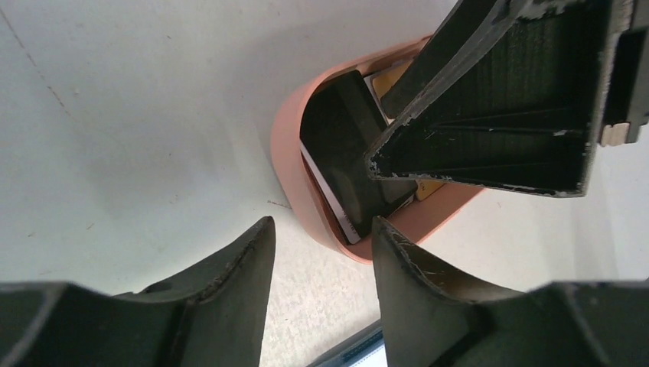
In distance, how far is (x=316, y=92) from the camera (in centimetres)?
17.5

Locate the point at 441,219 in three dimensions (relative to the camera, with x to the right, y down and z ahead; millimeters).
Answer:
(67, 20, 190)

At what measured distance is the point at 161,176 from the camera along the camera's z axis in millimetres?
153

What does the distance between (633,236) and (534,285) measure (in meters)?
0.23

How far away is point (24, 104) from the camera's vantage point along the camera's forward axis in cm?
12.9

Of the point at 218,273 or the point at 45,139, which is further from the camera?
the point at 45,139

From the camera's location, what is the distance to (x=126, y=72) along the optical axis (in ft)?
0.48

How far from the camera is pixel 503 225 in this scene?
28.4 centimetres

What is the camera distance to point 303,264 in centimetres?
19.0

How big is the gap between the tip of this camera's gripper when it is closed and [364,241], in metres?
0.05

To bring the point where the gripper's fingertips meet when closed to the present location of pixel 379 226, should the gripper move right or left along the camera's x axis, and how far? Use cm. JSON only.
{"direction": "right", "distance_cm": 2.2}

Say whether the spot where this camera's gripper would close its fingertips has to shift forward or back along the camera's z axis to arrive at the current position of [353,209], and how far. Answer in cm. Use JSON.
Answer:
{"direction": "forward", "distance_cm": 4.1}

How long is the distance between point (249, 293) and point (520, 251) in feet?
0.94

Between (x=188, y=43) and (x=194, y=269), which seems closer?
(x=194, y=269)

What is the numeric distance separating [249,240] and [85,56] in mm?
109

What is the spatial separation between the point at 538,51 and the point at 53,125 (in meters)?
0.18

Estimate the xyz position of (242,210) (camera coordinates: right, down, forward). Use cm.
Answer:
(-4.4, 1.3, 17.2)

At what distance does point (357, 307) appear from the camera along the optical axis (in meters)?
0.21

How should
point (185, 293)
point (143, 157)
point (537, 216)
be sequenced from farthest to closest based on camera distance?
point (537, 216) → point (143, 157) → point (185, 293)

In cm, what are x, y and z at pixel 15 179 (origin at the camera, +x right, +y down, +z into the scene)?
(-12.2, -0.2, 12.8)

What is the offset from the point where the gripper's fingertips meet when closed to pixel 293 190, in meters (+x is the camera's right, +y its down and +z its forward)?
(-0.015, -0.015, 0.014)

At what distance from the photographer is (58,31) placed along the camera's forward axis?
133mm

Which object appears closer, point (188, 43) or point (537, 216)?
point (188, 43)

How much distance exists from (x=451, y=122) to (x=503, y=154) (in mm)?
23

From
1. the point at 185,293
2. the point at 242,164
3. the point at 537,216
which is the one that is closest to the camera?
the point at 185,293

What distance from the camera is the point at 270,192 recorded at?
0.588 ft

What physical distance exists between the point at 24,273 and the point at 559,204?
410 millimetres
